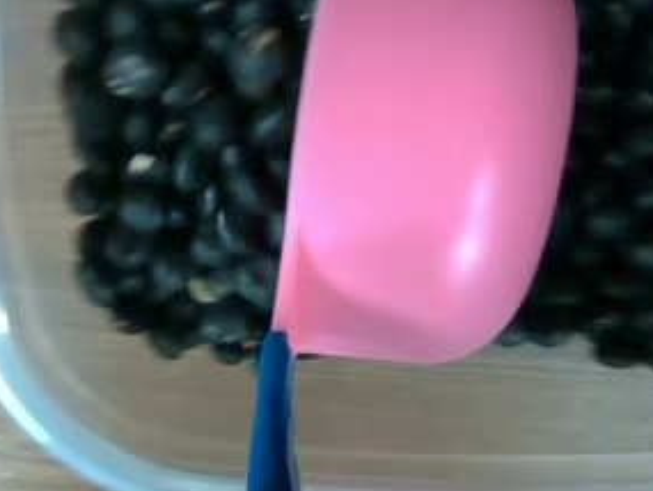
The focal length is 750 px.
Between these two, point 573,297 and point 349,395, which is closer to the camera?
point 573,297

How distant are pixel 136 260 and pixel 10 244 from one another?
69mm

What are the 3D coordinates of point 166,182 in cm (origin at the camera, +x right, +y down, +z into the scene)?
(-2.9, -1.1, 13.4)

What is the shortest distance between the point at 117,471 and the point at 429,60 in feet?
0.512

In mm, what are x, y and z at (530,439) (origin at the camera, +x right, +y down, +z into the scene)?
(56, 54, 207)

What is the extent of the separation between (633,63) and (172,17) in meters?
0.081

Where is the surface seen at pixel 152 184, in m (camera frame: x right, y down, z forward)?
(-0.032, -0.011, 0.133)

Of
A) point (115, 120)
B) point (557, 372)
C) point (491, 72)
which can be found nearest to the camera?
point (491, 72)

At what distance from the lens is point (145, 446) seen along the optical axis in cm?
20.8

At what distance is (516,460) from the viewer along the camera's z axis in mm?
209

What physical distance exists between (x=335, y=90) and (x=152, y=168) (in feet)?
0.133

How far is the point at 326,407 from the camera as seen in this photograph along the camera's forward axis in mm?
204

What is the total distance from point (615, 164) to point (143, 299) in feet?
0.302

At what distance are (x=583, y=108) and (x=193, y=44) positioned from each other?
0.072m

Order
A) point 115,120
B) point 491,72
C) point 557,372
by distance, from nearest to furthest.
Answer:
point 491,72 → point 115,120 → point 557,372

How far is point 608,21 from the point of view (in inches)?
5.24

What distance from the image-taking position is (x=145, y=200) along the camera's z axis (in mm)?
132

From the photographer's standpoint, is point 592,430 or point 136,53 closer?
point 136,53

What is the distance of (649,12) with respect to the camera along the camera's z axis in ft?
0.429

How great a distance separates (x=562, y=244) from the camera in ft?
0.488

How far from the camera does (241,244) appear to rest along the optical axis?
0.437 ft

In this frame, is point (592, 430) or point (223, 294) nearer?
point (223, 294)

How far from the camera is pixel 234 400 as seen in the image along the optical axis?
20.2 cm
